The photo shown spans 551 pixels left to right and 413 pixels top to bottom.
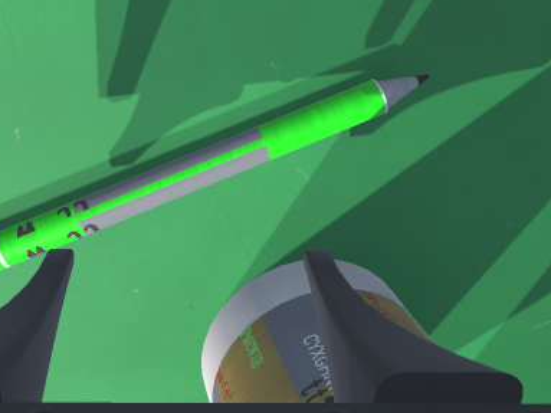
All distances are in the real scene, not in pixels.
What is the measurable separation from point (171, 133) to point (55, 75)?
0.03m

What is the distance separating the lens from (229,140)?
0.16m

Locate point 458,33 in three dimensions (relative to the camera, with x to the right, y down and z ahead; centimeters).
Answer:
(4.3, -4.1, 17.2)

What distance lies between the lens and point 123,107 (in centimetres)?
15.6

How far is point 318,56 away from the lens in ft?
0.54

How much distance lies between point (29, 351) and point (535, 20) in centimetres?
14.0

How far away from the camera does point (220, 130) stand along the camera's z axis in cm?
16.5

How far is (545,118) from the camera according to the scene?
189mm

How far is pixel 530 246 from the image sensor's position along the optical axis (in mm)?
205

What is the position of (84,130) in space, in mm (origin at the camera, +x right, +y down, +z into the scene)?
(-44, -17, 156)

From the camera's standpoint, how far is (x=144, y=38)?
15.1cm

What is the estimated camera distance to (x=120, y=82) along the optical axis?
15.3 cm
